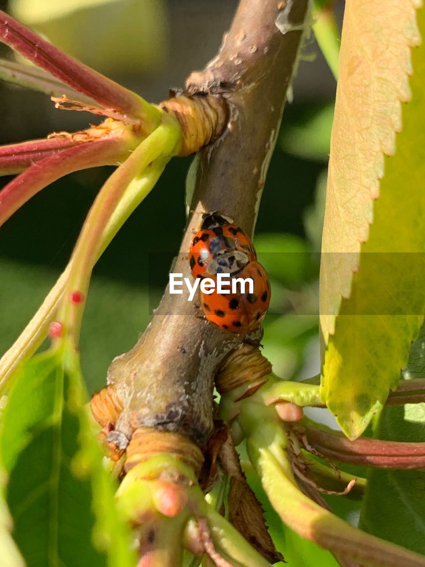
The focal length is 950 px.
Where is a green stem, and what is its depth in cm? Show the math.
Pixel: (102, 219)
Edges: (59, 318), (170, 121)
Size in pixels = √((170 − 59)² + (318 − 121)²) = 226 px
True size ≈ 1.5 cm
Depth = focal length × true size / size in pixels = 950 × 1.5 / 226 = 6.3 cm
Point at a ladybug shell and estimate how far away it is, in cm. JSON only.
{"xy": [239, 302], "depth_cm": 7.5}
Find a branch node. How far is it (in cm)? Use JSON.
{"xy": [198, 119], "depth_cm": 7.1}
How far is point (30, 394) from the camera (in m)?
0.055
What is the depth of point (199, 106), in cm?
7.2
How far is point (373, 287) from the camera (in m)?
0.062
